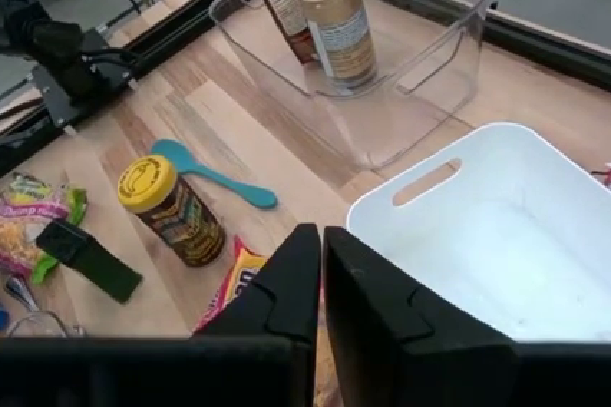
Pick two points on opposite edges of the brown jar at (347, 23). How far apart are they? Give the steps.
Real size ≈ 5.7 cm
Edges: (311, 33), (368, 19)
Size in the image = √((368 - 311)² + (33 - 19)²) = 59 px
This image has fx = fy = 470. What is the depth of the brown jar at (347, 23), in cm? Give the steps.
Distance = focal length · real size / size in the image = 470 · 5.7 / 59 = 45.4 cm
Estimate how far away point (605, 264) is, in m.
0.30
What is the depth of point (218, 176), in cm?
49.4
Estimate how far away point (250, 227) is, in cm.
44.1
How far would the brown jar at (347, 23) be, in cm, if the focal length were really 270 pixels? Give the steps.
Distance = focal length · real size / size in the image = 270 · 5.7 / 59 = 26.1 cm
